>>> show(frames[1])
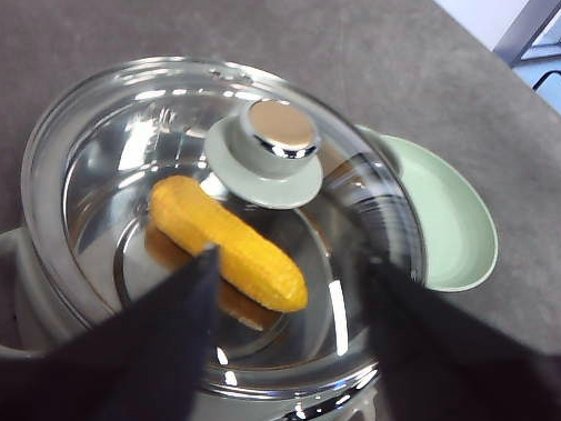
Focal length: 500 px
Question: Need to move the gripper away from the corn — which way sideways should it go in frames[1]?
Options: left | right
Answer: right

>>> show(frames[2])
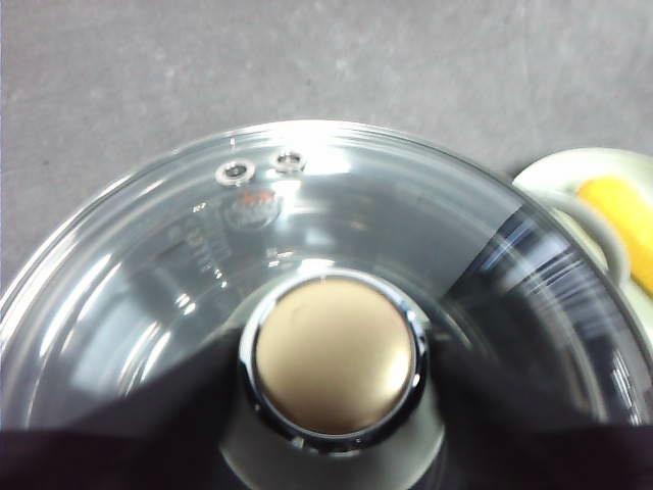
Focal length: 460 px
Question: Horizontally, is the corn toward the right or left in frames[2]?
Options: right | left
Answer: right

